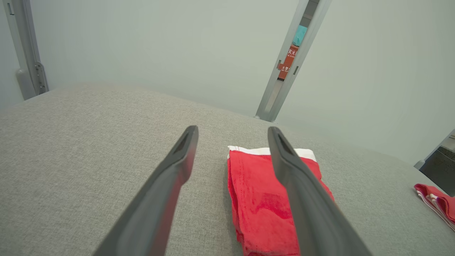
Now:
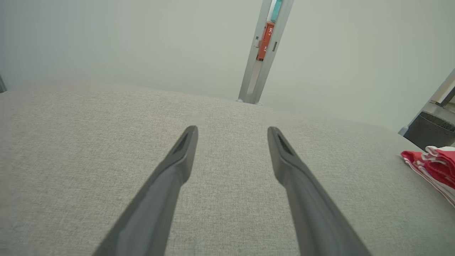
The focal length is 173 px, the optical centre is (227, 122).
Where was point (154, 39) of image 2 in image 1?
[186, 53]
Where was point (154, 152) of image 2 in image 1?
hidden
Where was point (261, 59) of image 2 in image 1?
[282, 80]
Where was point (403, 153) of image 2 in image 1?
[416, 186]
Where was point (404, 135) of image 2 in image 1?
[420, 169]
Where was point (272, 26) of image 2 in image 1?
[296, 49]
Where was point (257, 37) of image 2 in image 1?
[280, 61]
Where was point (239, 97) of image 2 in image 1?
[257, 114]
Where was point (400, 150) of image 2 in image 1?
[414, 182]
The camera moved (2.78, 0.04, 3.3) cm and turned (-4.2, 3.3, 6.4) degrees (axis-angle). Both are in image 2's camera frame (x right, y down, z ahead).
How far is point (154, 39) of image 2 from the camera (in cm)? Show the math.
Match in image 1: (186, 53)
Lens distortion: small
Without the rotation = (186, 53) rotated by (4.2, -3.3, -6.4) degrees = (165, 42)
Shift in x = 165 − 154 = 11 px
Pixels from centre = 165 − 227 = -62 px
Depth = (focal length × move right − pixels from centre × move ahead) / shift = (173 × 2.78 − (-62) × 3.3) / 11 = (480.94 − (-204.6)) / 11 = 685.54 / 11 = 62.3 cm
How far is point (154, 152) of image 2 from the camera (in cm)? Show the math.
Match in image 1: hidden, so can't triangulate
Depth ≈ 24.5 cm
